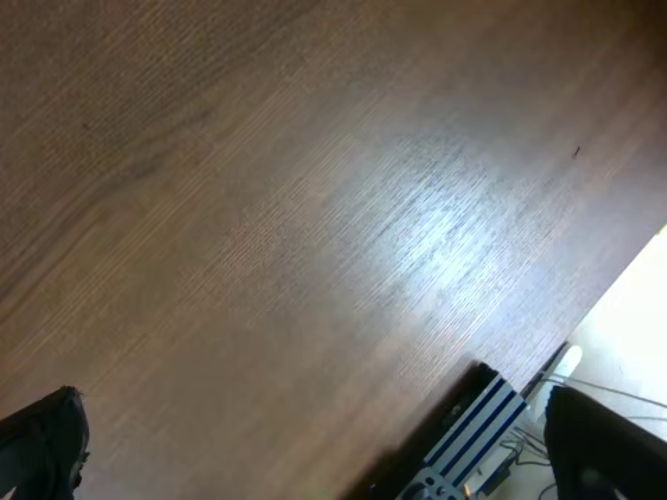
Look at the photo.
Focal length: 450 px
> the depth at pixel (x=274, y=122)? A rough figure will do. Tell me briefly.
Maybe 31 cm.
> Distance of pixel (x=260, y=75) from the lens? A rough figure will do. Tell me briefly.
Around 30 cm.
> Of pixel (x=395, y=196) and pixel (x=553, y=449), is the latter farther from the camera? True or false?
false
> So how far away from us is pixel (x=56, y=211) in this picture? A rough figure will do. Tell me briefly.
Roughly 27 cm from the viewpoint.
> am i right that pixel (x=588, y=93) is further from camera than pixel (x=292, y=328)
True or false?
true
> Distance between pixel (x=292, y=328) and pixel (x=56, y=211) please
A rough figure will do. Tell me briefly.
Approximately 18 cm.
